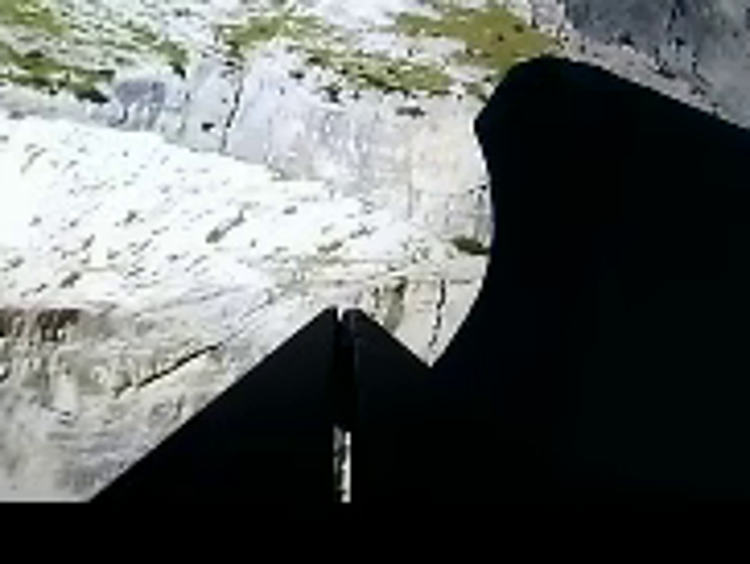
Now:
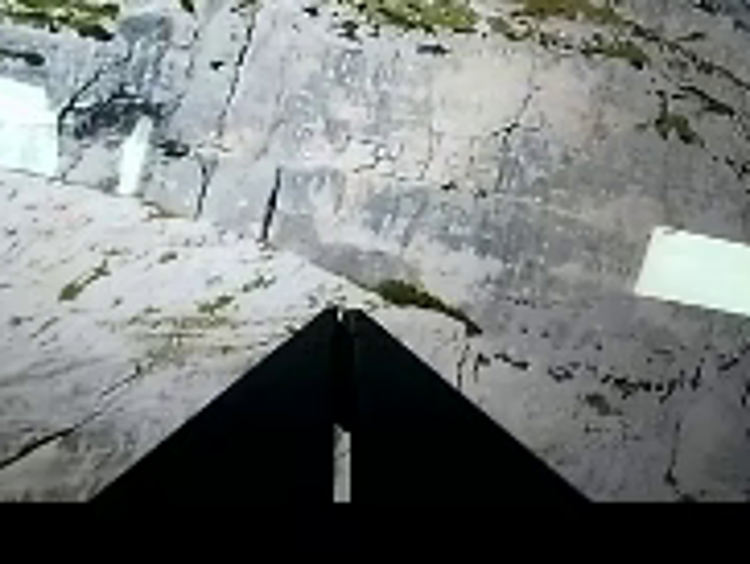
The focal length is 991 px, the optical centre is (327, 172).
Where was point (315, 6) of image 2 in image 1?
[299, 71]
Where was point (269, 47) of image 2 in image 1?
[257, 109]
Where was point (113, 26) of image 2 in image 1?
[109, 90]
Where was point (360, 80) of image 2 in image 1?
[343, 140]
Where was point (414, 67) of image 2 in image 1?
[393, 128]
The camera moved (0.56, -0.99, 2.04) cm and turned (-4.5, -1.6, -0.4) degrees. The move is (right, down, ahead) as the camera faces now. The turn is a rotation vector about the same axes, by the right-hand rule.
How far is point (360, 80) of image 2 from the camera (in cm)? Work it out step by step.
Same point in image 1: (343, 140)
Lens distortion: small
Corrected for the turn = (343, 140) rotated by (4.5, 1.6, 0.4) degrees = (371, 62)
Disparity in y = 62 - 80 = -18 px
Pixels from centre = 62 - 172 = -110 px
Depth = (focal length * move down - pixels from centre * move ahead) / disparity = (991 * (-0.99) - (-110) * 2.04) / (-18) = (-981.09 - (-224.4)) / (-18) = -756.69 / (-18) = 42.0 cm
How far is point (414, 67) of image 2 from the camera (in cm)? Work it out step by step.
Same point in image 1: (393, 128)
Lens distortion: small
Corrected for the turn = (393, 128) rotated by (4.5, 1.6, 0.4) degrees = (422, 50)
Disparity in y = 50 - 67 = -17 px
Pixels from centre = 50 - 172 = -122 px
Depth = (focal length * move down - pixels from centre * move ahead) / disparity = (991 * (-0.99) - (-122) * 2.04) / (-17) = (-981.09 - (-248.88)) / (-17) = -732.21 / (-17) = 43.1 cm
